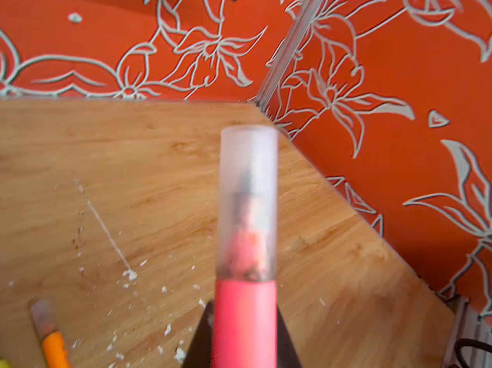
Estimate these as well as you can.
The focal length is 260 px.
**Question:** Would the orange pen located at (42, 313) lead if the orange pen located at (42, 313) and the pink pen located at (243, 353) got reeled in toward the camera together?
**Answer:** no

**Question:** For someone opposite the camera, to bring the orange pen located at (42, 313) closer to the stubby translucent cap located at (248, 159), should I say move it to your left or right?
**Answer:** left

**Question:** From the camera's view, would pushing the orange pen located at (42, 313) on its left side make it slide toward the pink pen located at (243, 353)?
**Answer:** yes

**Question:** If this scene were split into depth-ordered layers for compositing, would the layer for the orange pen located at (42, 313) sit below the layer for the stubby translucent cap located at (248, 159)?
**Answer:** yes

